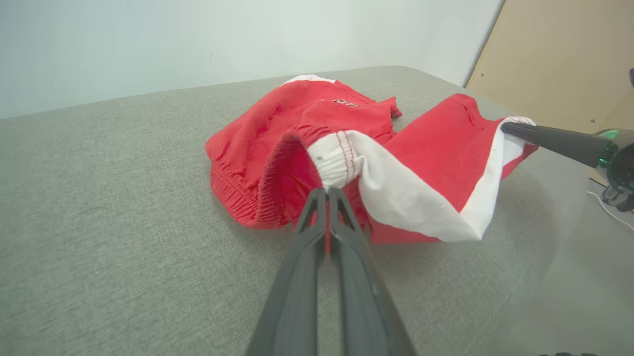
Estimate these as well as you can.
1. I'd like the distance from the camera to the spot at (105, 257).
Roughly 14.9 centimeters from the viewpoint.
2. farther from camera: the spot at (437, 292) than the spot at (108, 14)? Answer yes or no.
No
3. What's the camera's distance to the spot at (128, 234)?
About 16.3 centimeters from the camera.
